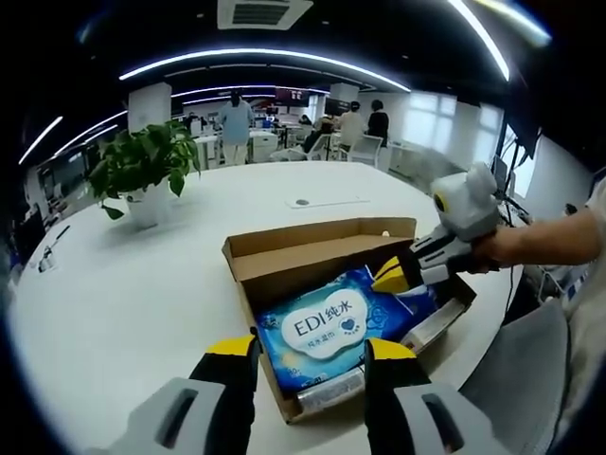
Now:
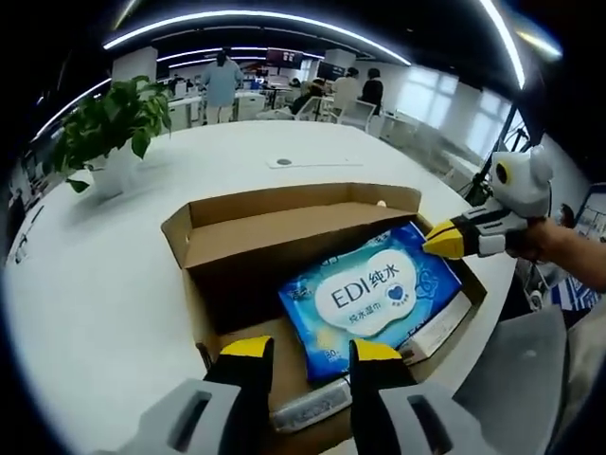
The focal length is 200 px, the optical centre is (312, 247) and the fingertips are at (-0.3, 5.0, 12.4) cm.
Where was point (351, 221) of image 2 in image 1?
[359, 248]
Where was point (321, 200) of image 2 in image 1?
[337, 233]
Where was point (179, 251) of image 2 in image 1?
[233, 270]
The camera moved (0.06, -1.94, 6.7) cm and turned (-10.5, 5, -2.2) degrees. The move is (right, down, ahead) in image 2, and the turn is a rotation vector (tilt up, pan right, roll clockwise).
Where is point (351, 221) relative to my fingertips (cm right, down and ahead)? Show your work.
In image 1: (359, 248)
Lens distortion: small
Corrected for the turn = (359, 248) rotated by (10.5, -5, 2.2) degrees = (342, 213)
Disparity in x = 342 − 351 = -9 px, too small to triangulate
Depth ≈ 22.3 cm
Right of the camera ≈ 4.5 cm
Down from the camera ≈ -3.0 cm
Offset = (right, down, depth) − fingertips = (4.5, -3.0, 22.3) − (-0.3, 5.0, 12.4) = (4.8, -8.0, 9.9) cm
Between the fingers? no
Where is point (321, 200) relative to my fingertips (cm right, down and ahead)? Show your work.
In image 1: (337, 233)
Lens distortion: small
Corrected for the turn = (337, 233) rotated by (10.5, -5, 2.2) degrees = (321, 196)
Disparity in y = 196 − 200 = -4 px, too small to triangulate
Depth ≈ 34.9 cm
Right of the camera ≈ 1.6 cm
Down from the camera ≈ -8.4 cm
Offset = (right, down, depth) − fingertips = (1.6, -8.4, 34.9) − (-0.3, 5.0, 12.4) = (1.9, -13.4, 22.5) cm
Between the fingers? no
